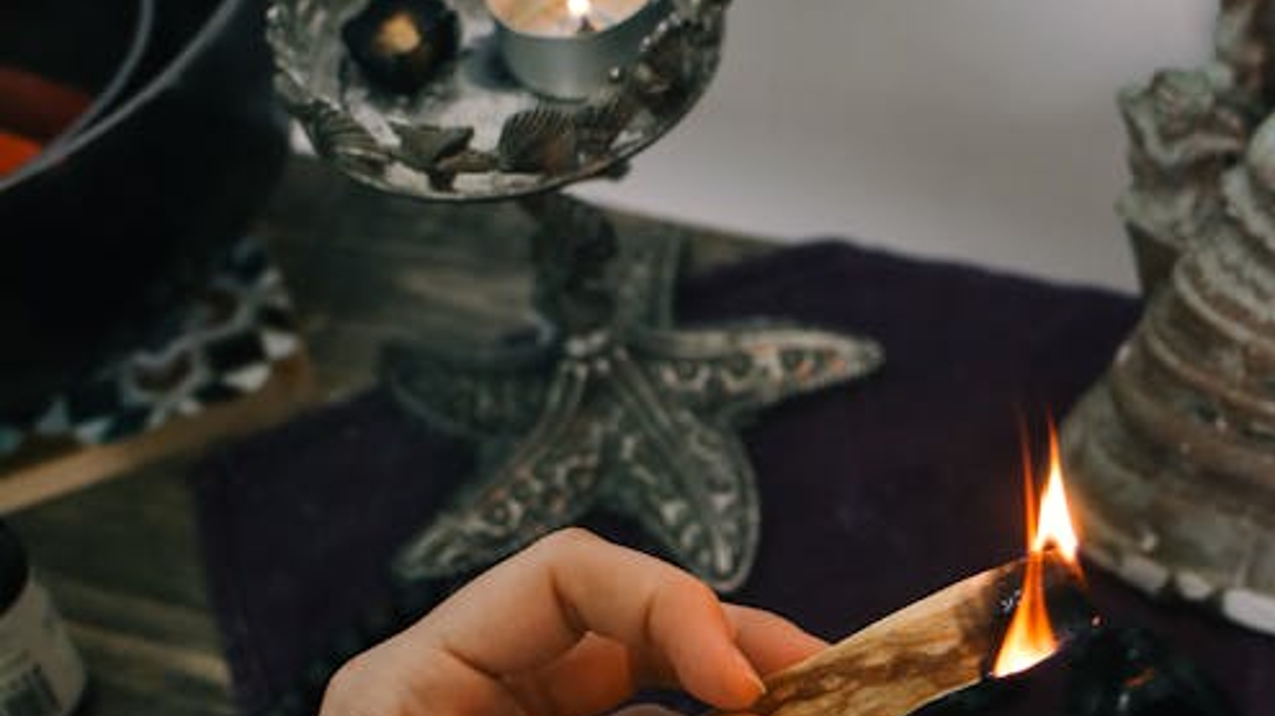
Planning a pinch grasp: is the carved starfish ornament at (609, 408) narrower than the 300 mm finger gap? Format: JSON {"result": true}
How far is the carved starfish ornament at (609, 408) from me, looking through this camera in millimeters? Format: JSON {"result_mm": 966}
How far is the candle holder stand at (588, 287) from the palo santo stick at (907, 660) in millimeters? Format: JSON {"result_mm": 299}
